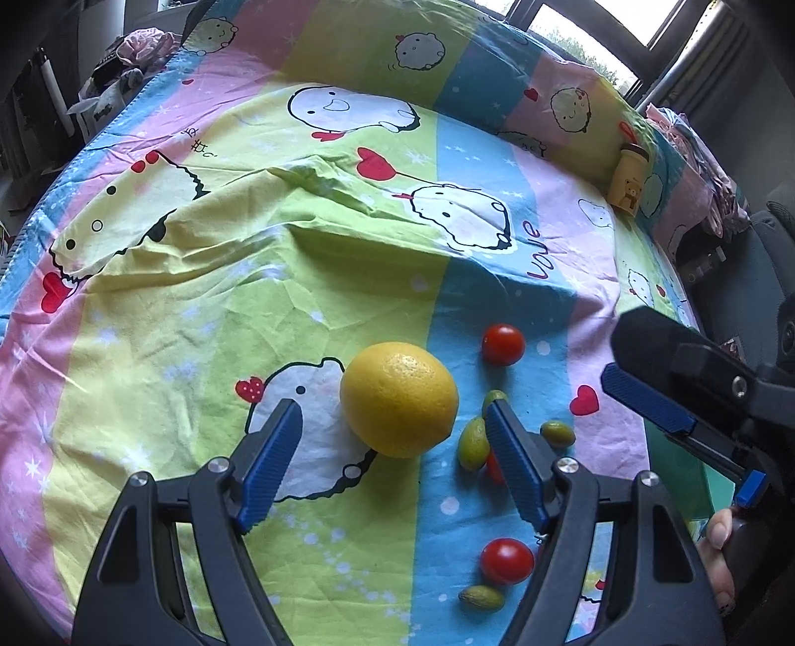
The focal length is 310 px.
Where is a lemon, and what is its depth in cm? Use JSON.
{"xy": [398, 395], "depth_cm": 12.1}
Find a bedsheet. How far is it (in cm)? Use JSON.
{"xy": [332, 178], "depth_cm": 20.6}
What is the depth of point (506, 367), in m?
0.20
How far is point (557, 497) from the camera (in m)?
0.06
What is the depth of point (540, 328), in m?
0.21
